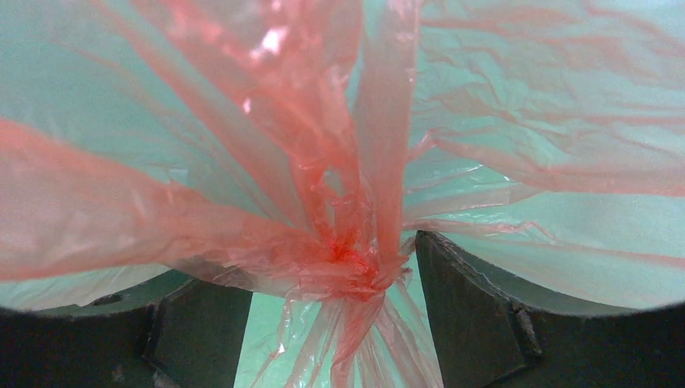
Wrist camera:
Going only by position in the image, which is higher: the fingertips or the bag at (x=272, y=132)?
the bag at (x=272, y=132)
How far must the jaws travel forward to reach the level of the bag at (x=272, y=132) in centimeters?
6.4
